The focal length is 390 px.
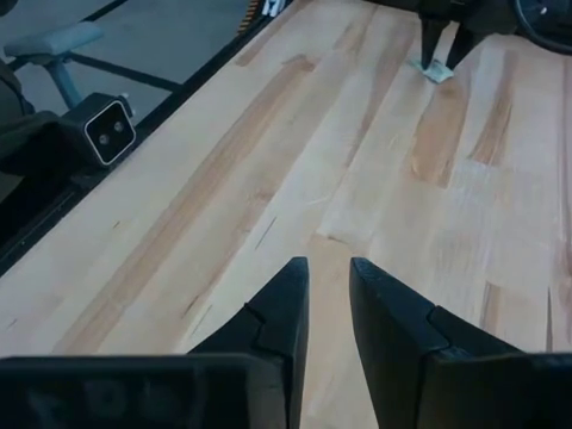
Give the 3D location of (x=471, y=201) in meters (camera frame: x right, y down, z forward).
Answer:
(0.159, -0.011, 0.326)

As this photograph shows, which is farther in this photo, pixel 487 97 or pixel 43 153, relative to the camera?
pixel 43 153

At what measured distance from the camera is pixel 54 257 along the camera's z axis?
290mm

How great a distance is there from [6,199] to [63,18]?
2200 mm

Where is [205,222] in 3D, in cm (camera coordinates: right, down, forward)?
(-6.3, 0.6, 31.1)

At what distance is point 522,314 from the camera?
0.262 m

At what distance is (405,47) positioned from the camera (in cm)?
48.8

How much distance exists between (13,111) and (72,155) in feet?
1.153

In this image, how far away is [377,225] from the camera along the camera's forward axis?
1.017ft

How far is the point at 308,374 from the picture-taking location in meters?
0.239

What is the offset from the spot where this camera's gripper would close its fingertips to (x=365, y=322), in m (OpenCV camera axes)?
(0.004, 0.007, -0.020)

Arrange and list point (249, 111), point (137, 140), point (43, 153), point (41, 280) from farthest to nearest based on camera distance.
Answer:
point (43, 153) → point (249, 111) → point (137, 140) → point (41, 280)

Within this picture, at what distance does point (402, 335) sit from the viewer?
0.219ft

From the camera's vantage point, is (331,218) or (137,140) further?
(137,140)

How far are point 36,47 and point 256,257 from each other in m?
0.659

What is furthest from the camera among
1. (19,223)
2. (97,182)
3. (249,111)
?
(249,111)

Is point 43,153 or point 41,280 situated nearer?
point 41,280

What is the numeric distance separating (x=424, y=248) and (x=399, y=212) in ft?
0.124

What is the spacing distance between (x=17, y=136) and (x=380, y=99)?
51.1cm

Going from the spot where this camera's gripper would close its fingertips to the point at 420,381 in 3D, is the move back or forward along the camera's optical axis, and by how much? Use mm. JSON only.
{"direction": "back", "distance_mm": 48}

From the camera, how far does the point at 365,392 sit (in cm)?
23.2

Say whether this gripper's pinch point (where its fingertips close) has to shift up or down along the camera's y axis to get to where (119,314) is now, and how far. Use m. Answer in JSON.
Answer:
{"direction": "down", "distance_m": 0.048}

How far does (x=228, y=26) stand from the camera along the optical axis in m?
2.214

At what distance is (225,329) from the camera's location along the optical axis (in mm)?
67

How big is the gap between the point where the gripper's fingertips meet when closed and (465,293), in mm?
203

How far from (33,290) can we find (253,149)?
20.5 cm

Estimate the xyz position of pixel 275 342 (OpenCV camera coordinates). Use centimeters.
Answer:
(-0.2, 2.0, 6.2)
